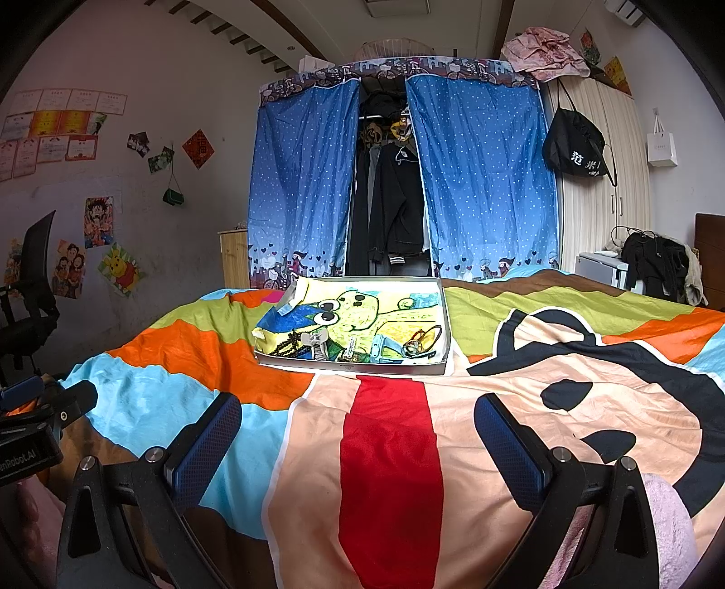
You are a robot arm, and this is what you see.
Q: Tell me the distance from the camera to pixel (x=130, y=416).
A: about 29.7 cm
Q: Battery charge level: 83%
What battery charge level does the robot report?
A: The reported battery charge level is 83%.
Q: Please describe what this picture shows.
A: The picture shows a bedroom in which a shallow tray of small items rests on a colourful cartoon-patterned bedspread, with gripper jaws in the foreground and blue curtains partly covering hanging clothes behind.
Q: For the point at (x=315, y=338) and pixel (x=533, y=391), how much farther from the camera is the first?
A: about 18.9 cm
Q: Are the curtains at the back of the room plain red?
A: No, they are not.
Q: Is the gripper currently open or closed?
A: It is open.
